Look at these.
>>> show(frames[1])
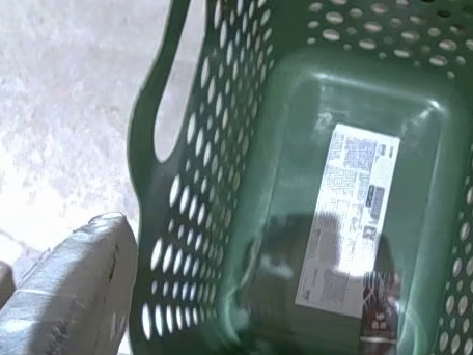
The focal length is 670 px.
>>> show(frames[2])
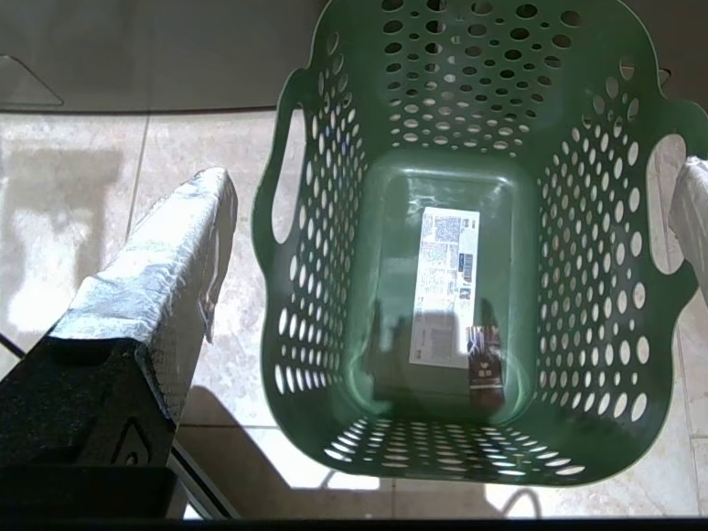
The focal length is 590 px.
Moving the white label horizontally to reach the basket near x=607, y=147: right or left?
right

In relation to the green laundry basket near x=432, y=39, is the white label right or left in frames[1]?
left

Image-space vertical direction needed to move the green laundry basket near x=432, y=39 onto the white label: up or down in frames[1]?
down

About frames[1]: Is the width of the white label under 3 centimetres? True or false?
false

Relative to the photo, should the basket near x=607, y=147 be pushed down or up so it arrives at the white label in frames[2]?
down

